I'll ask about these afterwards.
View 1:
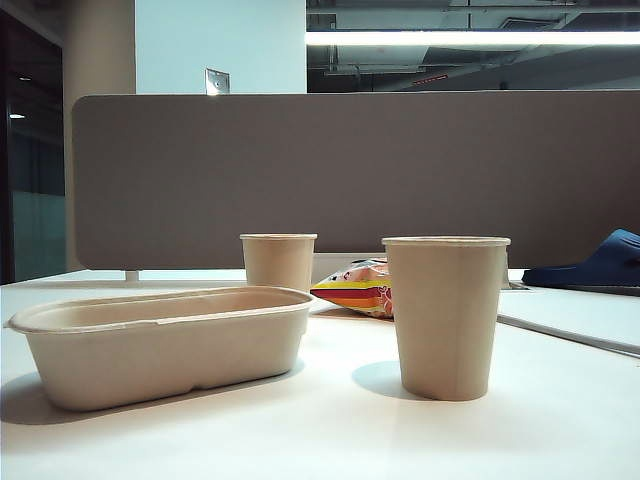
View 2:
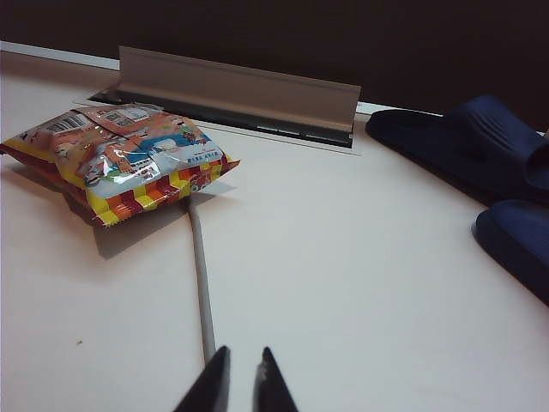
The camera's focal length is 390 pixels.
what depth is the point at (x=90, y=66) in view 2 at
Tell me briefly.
The point at (x=90, y=66) in view 2 sits about 0.670 m away.

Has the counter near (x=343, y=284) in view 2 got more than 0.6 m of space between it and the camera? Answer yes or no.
no

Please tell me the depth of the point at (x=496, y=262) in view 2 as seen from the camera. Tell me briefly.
I'd say 0.354 m.

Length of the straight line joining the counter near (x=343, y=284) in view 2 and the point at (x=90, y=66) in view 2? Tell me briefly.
Just about 0.600 m.

